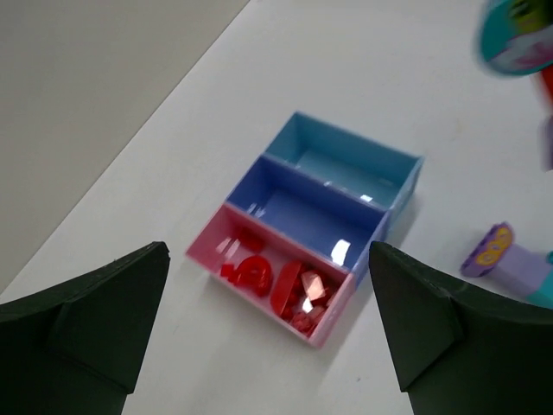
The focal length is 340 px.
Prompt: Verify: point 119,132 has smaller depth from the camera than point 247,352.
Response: no

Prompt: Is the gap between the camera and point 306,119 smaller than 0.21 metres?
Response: no

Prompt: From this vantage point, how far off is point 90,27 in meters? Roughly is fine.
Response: 0.44 metres

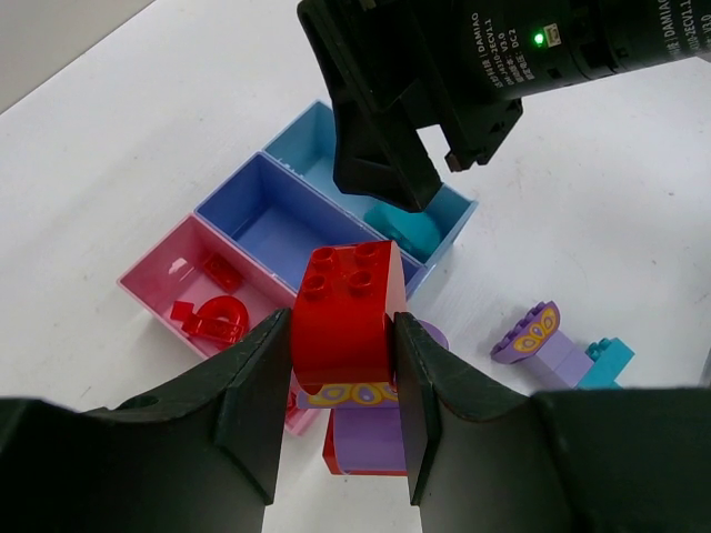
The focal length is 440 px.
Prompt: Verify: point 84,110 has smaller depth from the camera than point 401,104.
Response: no

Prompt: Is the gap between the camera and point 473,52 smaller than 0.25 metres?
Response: yes

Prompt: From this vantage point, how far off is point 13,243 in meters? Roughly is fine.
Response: 0.38 metres

